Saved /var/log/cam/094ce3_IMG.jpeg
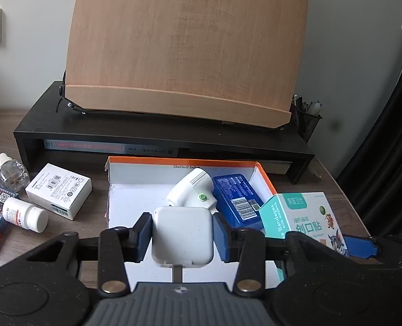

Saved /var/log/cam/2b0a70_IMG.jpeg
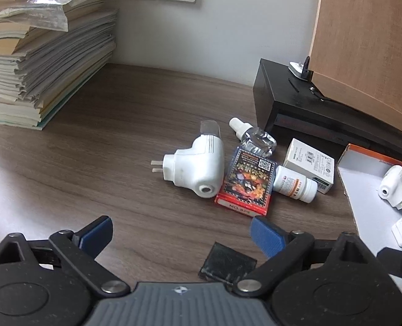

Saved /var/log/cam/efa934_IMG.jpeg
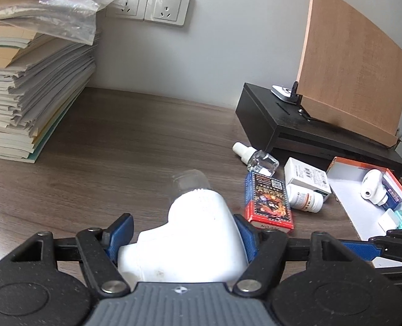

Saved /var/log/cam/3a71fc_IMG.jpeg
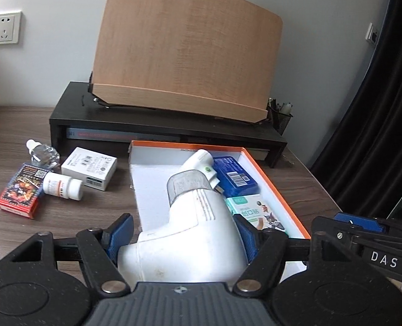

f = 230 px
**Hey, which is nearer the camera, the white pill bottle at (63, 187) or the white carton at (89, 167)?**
The white pill bottle.

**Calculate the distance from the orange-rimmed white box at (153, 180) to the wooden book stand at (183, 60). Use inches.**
Roughly 9.2 in.

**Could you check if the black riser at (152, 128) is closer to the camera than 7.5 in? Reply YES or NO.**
NO.

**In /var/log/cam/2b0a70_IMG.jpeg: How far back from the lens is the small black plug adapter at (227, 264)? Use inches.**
Roughly 7.4 in.

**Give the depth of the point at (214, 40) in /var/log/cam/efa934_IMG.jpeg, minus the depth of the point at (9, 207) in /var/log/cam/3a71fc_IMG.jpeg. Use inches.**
8.8 in.

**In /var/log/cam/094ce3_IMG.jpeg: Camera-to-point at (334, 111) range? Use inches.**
Roughly 24.1 in.

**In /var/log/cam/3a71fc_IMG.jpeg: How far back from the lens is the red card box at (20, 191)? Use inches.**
Roughly 9.6 in.

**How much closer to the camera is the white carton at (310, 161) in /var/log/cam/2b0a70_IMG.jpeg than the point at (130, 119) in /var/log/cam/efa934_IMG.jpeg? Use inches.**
3.3 in.

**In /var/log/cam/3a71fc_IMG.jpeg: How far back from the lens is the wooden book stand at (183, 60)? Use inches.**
Roughly 16.2 in.

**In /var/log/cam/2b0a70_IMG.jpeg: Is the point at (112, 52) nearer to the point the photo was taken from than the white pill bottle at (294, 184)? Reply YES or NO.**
NO.

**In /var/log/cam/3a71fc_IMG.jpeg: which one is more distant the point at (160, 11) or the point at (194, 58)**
The point at (194, 58).

